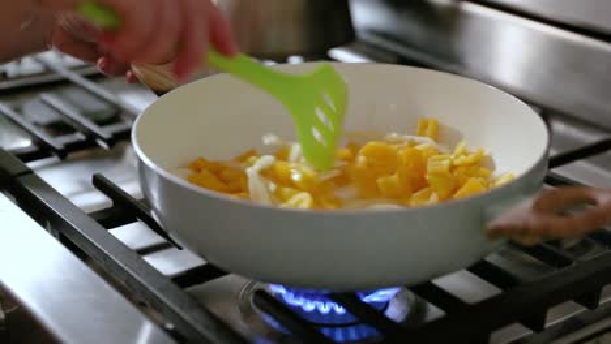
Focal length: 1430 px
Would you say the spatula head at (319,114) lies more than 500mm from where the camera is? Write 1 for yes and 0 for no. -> 1
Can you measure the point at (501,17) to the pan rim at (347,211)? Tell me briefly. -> 494mm or so.
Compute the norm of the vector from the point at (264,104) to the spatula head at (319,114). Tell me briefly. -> Roughly 79mm in a straight line.
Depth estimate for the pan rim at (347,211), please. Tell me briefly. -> Around 868mm.
